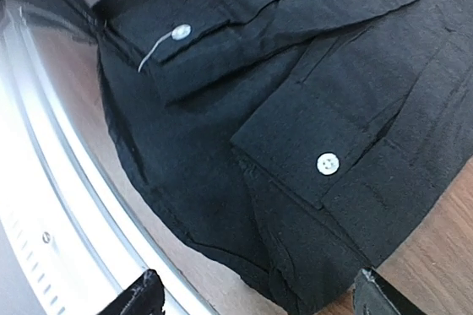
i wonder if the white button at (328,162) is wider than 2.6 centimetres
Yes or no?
no
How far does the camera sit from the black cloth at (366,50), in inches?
6.5 inches
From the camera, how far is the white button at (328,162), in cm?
15.0 centimetres
